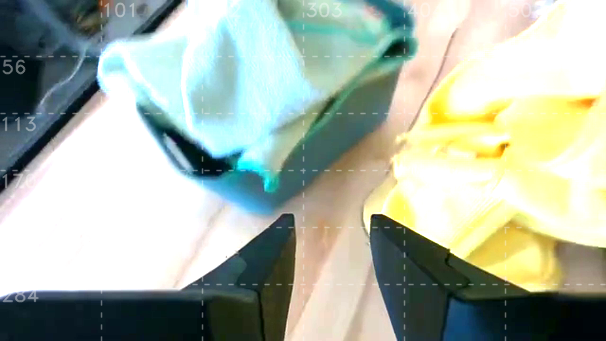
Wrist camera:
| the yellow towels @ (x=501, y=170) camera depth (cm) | 18.7 |
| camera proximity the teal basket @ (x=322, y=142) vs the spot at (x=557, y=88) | spot at (x=557, y=88) |
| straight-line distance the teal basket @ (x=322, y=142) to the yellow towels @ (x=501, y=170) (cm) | 15.4 |
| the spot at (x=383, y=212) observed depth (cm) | 24.9 |
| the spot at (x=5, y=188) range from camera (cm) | 45.4 |
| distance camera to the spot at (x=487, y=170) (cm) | 19.3 |
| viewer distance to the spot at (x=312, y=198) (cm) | 34.9 |
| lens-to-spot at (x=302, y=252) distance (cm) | 32.4 |
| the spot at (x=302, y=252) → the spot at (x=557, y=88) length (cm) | 24.8 |
